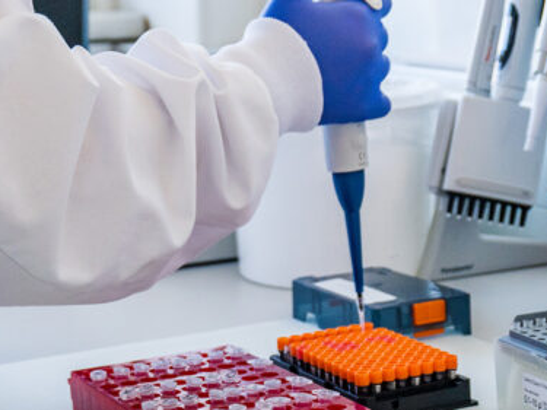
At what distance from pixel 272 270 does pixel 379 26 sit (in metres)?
0.53

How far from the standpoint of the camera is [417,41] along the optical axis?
1.74 meters

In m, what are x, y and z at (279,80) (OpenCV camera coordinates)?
(0.00, -0.09, 0.72)

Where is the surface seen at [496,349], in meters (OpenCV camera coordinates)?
(0.17, 0.11, 0.78)

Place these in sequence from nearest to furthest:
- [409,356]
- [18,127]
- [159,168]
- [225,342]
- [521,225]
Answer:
[18,127]
[159,168]
[409,356]
[225,342]
[521,225]

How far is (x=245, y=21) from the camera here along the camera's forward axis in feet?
5.71

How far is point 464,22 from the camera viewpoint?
1.62m

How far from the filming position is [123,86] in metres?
0.58

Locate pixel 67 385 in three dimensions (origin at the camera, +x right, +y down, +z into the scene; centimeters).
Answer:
(-18, 16, 90)

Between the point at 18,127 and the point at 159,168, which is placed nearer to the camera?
the point at 18,127

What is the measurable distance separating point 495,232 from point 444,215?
0.51 ft

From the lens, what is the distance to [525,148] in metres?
1.15

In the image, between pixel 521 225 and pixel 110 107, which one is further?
pixel 521 225

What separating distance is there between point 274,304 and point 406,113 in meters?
0.28

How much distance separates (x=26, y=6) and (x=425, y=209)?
0.80 m

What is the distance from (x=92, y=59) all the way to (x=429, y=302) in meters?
0.54

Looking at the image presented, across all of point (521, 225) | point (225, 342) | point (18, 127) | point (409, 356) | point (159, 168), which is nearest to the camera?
point (18, 127)

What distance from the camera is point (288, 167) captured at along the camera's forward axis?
1226 mm

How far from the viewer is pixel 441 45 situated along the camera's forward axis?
1.68 meters

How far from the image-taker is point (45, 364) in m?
0.97

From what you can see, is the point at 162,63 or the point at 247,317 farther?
the point at 247,317

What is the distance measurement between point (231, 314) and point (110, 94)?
627 mm

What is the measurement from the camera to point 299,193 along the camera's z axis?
1226 mm
